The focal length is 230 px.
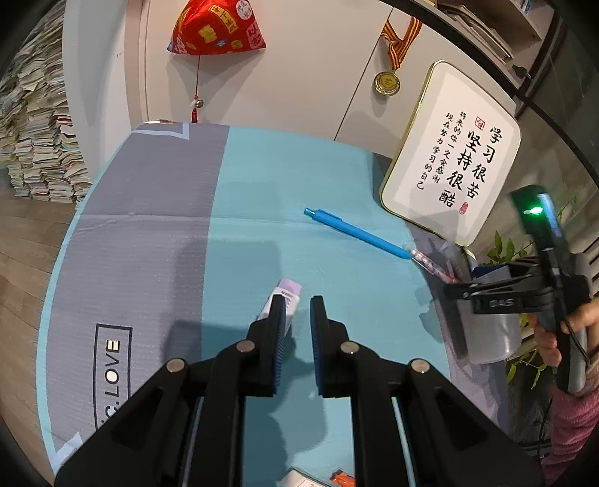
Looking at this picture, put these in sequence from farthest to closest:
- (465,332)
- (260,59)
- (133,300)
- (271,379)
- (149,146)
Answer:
(260,59) → (149,146) → (465,332) → (133,300) → (271,379)

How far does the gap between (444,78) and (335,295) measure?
310mm

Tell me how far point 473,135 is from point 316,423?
15.19 inches

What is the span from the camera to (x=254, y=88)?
0.436 metres

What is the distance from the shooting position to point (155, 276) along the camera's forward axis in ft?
0.563

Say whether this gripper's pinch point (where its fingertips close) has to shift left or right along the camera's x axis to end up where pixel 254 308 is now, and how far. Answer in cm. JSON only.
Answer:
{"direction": "left", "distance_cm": 3.8}

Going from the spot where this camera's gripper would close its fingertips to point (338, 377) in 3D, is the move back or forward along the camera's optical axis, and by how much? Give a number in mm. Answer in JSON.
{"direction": "back", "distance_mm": 63}

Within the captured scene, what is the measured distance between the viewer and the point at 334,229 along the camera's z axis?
0.256 m

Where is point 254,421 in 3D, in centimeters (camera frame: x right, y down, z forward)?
(-3.5, 13.3, 13.3)

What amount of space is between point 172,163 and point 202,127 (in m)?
0.100

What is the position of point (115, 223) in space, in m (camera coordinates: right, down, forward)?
(-0.194, -0.023, 0.182)

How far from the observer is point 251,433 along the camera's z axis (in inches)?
4.98

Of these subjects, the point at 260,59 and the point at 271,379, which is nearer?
the point at 271,379

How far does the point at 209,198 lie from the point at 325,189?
0.473 feet

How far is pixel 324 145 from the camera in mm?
355

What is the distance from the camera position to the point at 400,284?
241 mm

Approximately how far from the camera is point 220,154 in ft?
0.907

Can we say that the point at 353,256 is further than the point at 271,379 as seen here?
Yes

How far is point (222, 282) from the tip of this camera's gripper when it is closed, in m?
0.089

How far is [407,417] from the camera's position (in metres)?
0.052

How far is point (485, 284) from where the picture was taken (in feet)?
0.552

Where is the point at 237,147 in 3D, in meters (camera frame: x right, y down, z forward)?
(-0.089, -0.137, 0.293)

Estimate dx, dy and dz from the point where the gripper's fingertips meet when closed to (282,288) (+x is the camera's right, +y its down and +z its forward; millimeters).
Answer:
(-15, 1, 57)

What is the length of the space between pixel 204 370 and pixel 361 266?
200 mm

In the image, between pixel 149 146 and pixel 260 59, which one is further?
pixel 260 59

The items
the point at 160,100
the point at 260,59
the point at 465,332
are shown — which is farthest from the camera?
the point at 160,100

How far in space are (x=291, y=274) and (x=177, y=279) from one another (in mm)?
105
